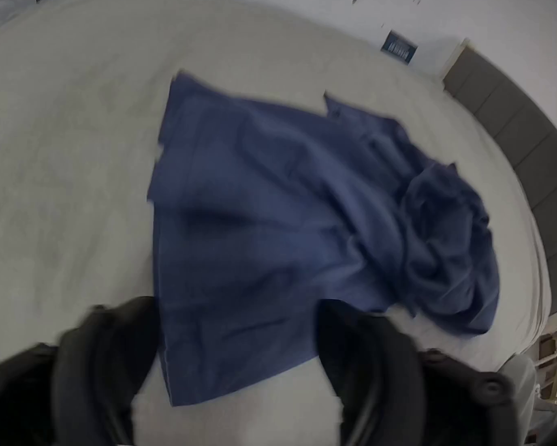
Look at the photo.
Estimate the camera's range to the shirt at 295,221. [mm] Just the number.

167

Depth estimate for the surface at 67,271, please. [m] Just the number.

0.102

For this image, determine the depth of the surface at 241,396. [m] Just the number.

0.115

